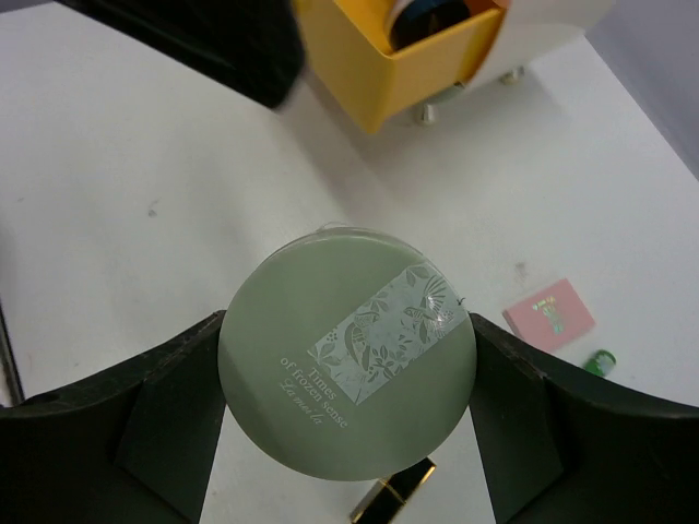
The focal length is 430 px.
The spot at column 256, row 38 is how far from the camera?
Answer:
~7.6 cm
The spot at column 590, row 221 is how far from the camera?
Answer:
~44.8 cm
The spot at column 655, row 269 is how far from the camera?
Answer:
~43.7 cm
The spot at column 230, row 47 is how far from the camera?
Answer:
~7.6 cm
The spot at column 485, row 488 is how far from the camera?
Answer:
~34.9 cm
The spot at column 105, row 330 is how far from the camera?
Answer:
~35.7 cm
